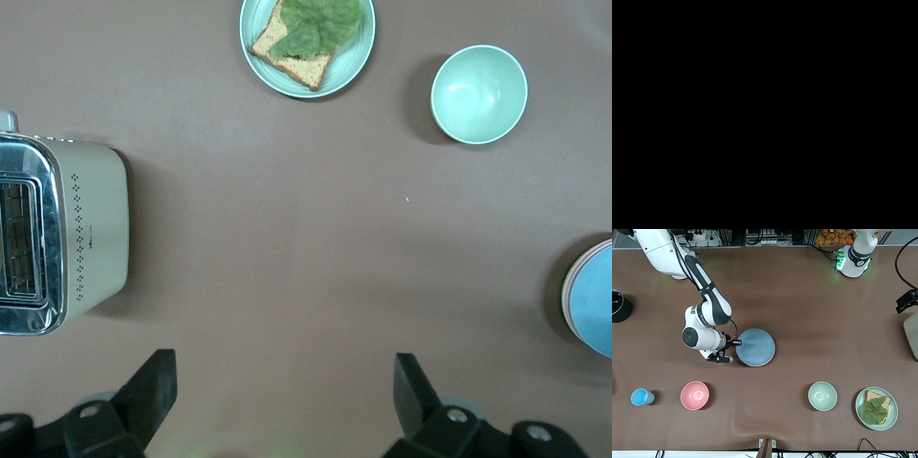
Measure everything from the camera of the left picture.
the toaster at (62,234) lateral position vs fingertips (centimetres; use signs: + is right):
-29
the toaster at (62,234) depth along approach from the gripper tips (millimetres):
286
